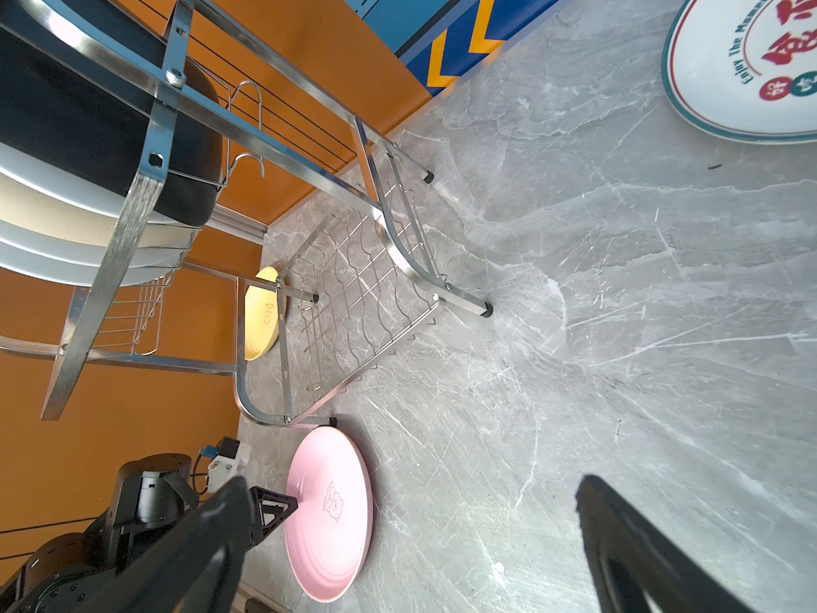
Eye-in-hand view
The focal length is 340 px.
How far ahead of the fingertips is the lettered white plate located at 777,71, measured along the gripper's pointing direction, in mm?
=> 252 mm
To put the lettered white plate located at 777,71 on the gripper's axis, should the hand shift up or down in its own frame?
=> up
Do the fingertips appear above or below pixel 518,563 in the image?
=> above
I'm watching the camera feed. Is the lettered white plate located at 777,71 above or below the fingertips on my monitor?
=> above
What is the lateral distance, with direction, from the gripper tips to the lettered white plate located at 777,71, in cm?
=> right: 29.1 cm
